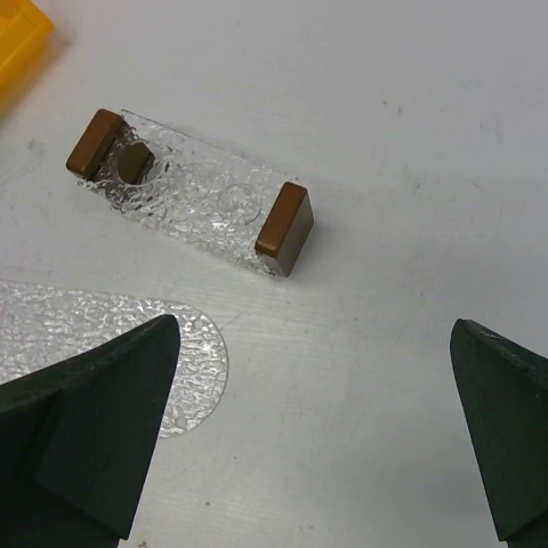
In the real world, the longest dimension of the brown block at 85,160 is about 5.8 cm.
The width of the brown block at 85,160 is 2.2 cm.
